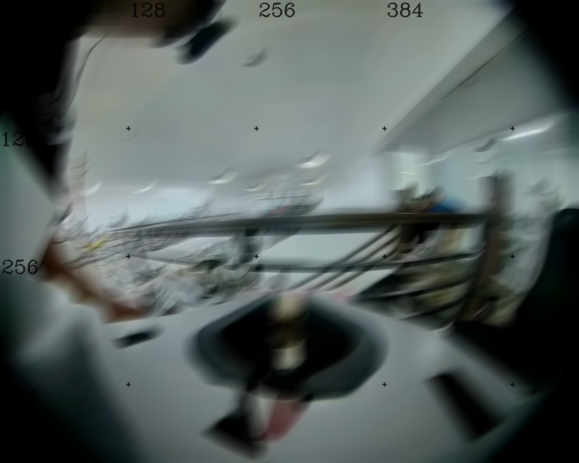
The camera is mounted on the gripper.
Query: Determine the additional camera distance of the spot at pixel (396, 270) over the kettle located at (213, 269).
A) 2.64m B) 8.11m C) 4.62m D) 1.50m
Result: D) 1.50m
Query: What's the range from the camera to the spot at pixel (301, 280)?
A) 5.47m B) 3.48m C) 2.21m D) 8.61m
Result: C) 2.21m
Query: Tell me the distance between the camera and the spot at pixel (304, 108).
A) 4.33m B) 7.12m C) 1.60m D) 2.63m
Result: D) 2.63m
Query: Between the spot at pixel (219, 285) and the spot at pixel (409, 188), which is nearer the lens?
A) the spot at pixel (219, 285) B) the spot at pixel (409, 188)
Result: A) the spot at pixel (219, 285)
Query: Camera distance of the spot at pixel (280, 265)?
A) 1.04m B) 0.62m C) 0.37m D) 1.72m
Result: B) 0.62m
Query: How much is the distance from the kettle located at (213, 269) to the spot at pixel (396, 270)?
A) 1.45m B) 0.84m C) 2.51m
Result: C) 2.51m
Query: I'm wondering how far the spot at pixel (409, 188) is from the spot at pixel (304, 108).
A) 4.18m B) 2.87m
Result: B) 2.87m
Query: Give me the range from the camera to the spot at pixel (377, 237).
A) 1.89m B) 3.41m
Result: A) 1.89m
